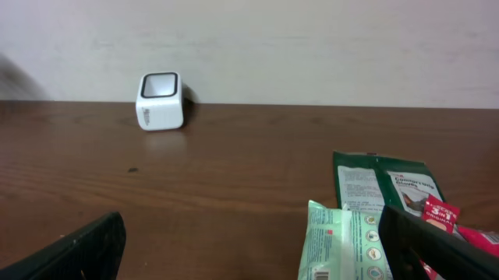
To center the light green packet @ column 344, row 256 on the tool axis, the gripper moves 91 mm right and 129 mm down.
